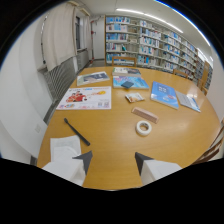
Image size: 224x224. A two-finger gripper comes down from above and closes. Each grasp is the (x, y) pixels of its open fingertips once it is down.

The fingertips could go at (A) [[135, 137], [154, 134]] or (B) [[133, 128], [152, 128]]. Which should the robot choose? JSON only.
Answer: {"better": "B", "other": "slips"}

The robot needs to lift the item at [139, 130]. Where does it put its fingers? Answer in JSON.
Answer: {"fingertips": [[134, 124], [152, 132]]}

